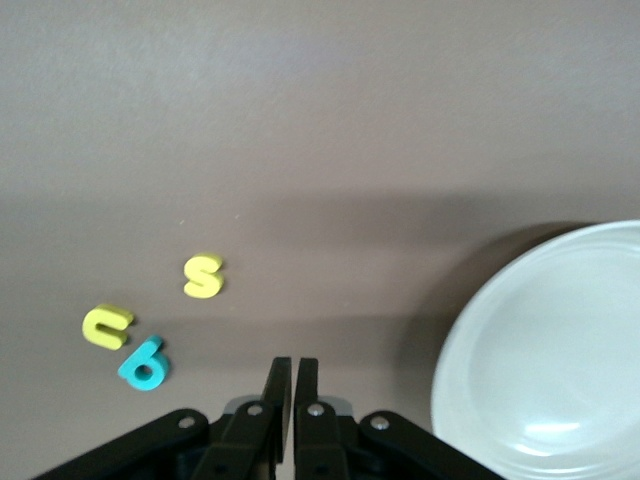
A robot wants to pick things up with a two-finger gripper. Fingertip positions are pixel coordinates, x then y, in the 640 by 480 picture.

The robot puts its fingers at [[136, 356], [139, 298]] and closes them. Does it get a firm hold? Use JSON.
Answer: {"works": false, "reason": "slips"}

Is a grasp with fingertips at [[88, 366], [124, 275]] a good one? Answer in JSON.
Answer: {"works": true}

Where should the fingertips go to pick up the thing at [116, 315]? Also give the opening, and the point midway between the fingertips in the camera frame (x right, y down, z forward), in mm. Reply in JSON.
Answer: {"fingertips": [[104, 350], [115, 297]], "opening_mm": 37, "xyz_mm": [-127, 50, 230]}

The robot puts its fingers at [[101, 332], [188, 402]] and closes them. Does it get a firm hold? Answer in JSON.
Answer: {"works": false, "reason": "blocked"}

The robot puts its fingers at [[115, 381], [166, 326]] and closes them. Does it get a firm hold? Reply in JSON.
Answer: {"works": true}

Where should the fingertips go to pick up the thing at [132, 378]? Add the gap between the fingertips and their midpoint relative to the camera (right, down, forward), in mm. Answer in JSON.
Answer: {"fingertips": [[105, 364], [183, 361]], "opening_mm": 49, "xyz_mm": [-109, 75, 236]}

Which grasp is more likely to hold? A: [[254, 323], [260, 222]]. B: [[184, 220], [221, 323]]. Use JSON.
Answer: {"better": "B", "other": "misses"}

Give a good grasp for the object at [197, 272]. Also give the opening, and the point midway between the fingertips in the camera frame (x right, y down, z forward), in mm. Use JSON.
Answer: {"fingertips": [[201, 221], [208, 322]], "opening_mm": 61, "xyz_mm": [-68, 19, 223]}

